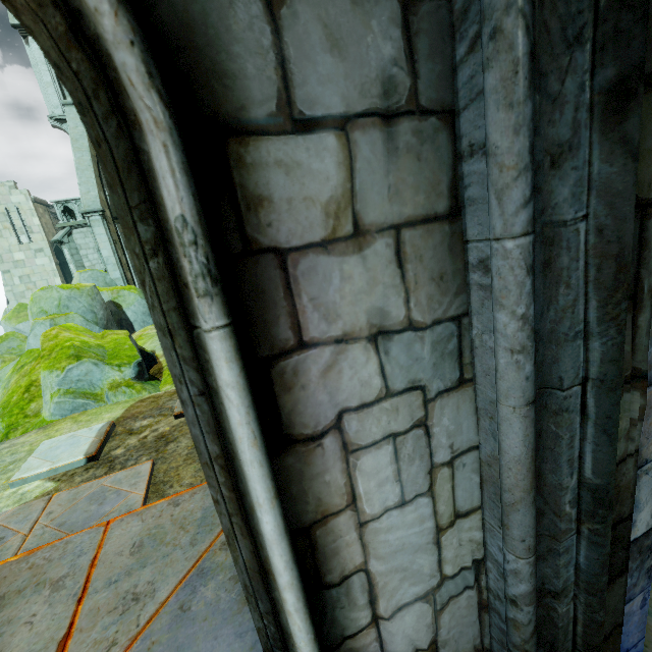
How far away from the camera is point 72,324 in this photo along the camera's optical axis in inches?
371

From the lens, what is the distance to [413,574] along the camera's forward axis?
971 millimetres

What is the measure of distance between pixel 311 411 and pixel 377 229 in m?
0.43

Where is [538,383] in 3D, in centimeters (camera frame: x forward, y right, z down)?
(91, 60, 16)

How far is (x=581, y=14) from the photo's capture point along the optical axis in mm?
661

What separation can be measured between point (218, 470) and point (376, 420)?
0.40 m

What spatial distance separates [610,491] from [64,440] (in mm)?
6518

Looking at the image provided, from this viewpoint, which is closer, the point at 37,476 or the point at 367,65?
the point at 367,65

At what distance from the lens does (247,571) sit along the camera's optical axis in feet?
2.82

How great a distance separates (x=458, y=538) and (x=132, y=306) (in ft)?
55.5

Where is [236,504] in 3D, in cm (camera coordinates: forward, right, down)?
(78, -21, 43)

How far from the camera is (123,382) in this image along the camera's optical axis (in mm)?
7285

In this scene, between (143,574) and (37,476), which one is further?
(37,476)

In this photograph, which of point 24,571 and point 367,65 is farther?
point 24,571

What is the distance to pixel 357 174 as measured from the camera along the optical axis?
68cm

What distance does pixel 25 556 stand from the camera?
2.89 metres

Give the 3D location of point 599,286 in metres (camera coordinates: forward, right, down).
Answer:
(0.80, 0.67, -0.10)

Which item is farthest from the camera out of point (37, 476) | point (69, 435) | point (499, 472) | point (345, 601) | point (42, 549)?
point (69, 435)

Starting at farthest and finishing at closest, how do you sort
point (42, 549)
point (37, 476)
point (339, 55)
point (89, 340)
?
point (89, 340)
point (37, 476)
point (42, 549)
point (339, 55)

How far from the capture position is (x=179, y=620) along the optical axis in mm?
2139

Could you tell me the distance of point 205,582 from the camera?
7.75 feet

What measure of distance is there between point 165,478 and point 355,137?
14.5 ft

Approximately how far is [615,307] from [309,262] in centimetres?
76
